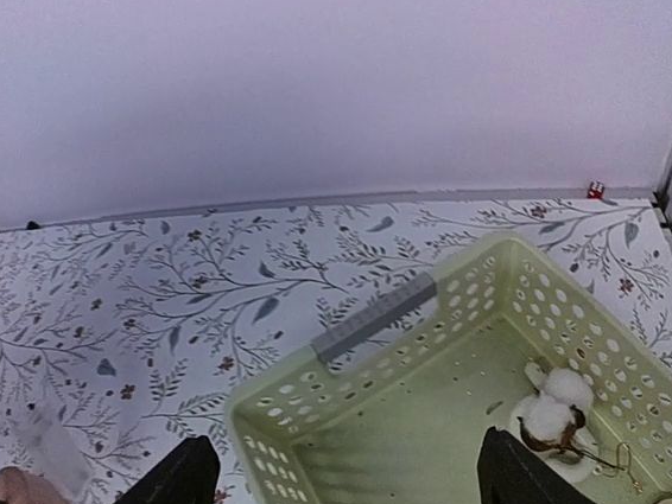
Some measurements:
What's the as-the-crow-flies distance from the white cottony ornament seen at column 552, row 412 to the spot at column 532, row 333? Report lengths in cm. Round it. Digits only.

7

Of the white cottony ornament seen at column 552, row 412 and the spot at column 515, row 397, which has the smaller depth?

white cottony ornament seen at column 552, row 412

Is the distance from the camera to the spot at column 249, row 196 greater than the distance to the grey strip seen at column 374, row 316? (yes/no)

yes

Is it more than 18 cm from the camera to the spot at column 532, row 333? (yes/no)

yes

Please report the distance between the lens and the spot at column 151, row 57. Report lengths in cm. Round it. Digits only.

35

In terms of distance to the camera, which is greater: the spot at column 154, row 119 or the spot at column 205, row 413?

spot at column 154, row 119

